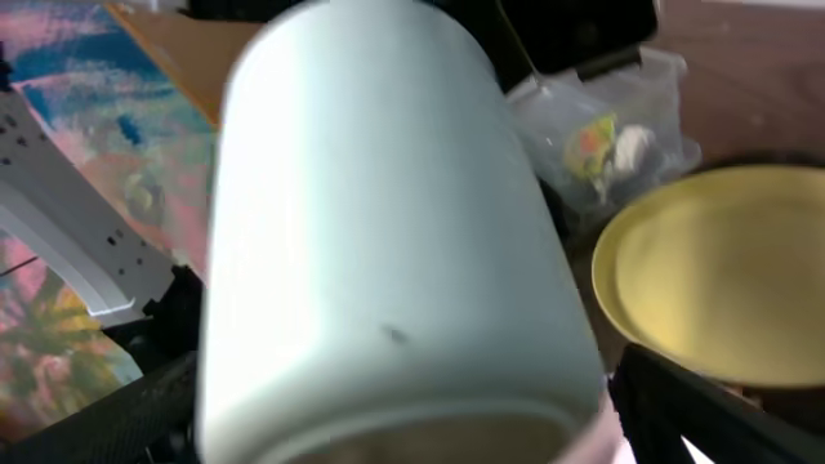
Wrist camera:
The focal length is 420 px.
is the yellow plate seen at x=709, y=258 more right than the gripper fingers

Yes

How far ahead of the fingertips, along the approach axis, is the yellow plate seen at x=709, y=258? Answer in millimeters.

207 millimetres

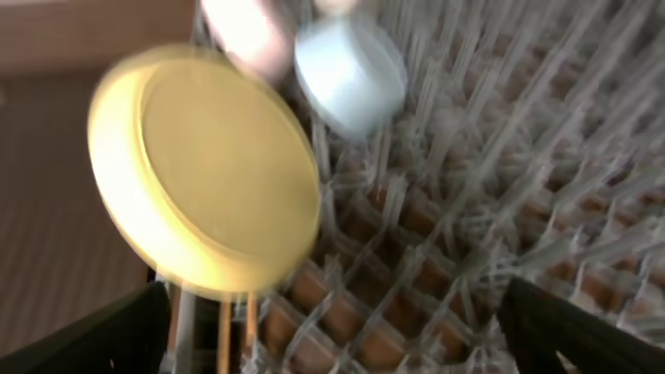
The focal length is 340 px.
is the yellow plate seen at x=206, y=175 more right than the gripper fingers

No

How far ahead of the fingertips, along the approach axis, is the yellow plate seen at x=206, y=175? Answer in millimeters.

114 millimetres

